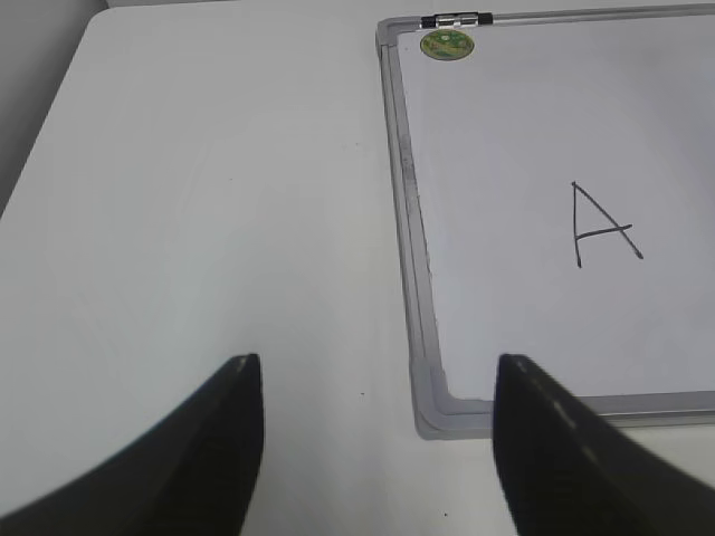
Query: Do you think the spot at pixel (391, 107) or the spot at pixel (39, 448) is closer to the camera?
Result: The spot at pixel (39, 448) is closer to the camera.
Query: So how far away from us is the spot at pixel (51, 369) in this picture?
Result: It's roughly 38.1 centimeters from the lens.
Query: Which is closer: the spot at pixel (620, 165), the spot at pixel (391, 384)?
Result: That's the spot at pixel (391, 384).
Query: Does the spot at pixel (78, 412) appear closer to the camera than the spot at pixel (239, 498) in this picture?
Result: no
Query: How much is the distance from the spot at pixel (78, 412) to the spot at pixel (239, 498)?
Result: About 30.8 centimeters, straight-line.
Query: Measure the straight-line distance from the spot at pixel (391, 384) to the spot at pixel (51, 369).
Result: Best guess: 23.3 centimeters.
